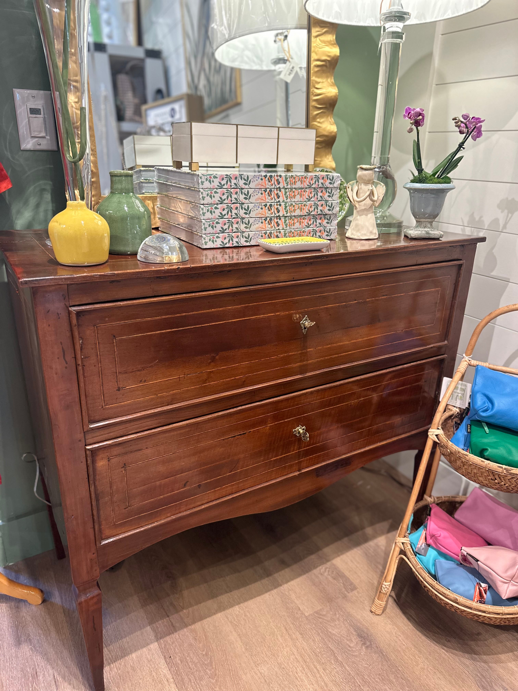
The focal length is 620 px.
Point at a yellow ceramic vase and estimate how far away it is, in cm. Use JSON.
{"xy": [79, 235], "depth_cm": 99.2}
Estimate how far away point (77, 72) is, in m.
1.228
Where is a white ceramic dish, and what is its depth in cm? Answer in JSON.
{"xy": [293, 244], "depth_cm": 115.5}
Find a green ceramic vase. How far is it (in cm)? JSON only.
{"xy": [125, 215], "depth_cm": 109.6}
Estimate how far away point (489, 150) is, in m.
1.532
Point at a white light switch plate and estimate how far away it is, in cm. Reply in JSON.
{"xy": [23, 119], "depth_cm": 127.8}
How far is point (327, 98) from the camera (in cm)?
154.4
